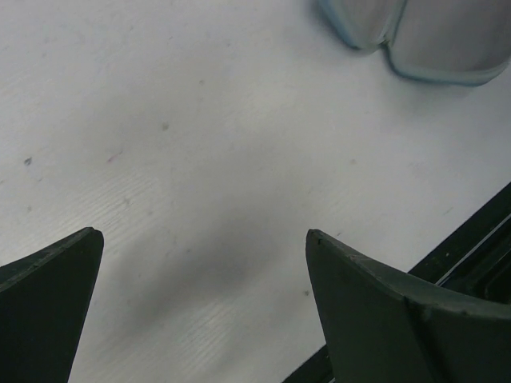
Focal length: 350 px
**Question:** Could you tell me how far to the left or right the light blue case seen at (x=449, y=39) is from the fingers, in m? No need to be exact.
**Answer:** right: 0.19 meters

**Question:** How far does the hand have to reach forward to get level with the light blue case, in m? No need to be exact.
**Answer:** 0.18 meters

